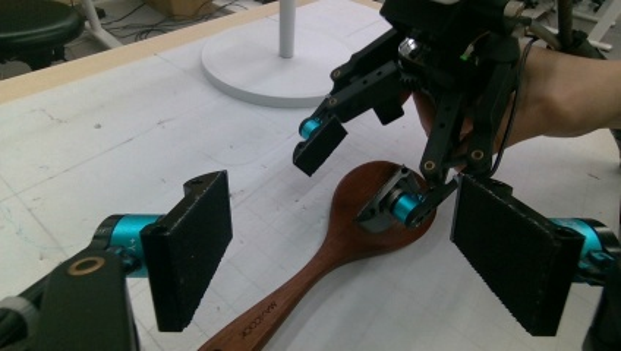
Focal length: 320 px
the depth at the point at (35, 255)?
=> 20.3 centimeters.
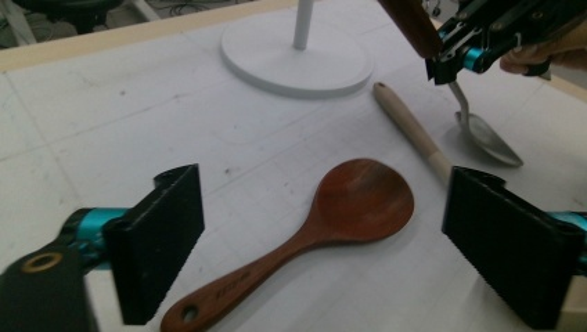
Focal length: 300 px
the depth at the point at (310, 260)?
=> 21.9 centimeters.
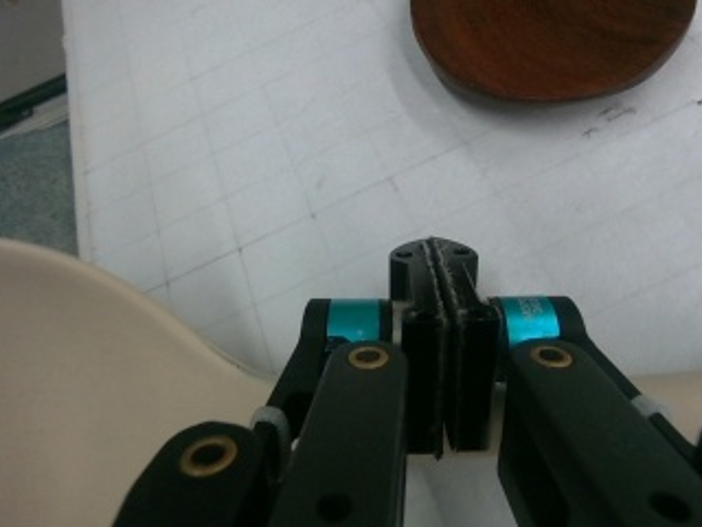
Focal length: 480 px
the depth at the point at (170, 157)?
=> 16.6 centimeters.
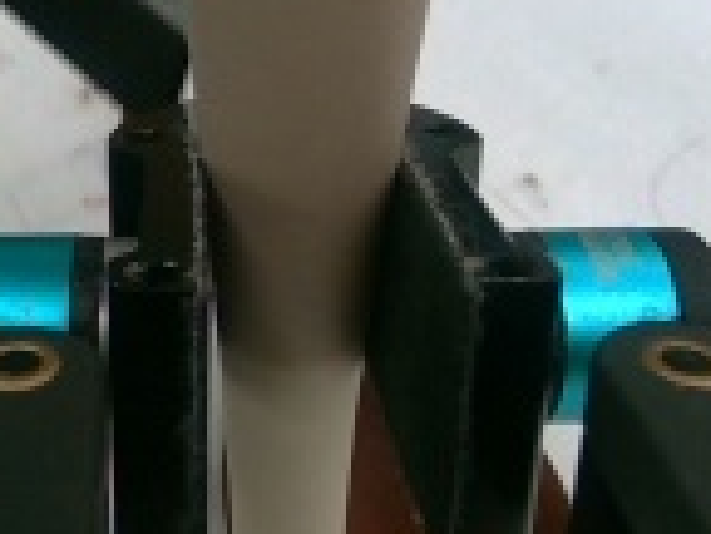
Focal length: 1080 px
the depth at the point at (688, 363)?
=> 7.3 centimeters.
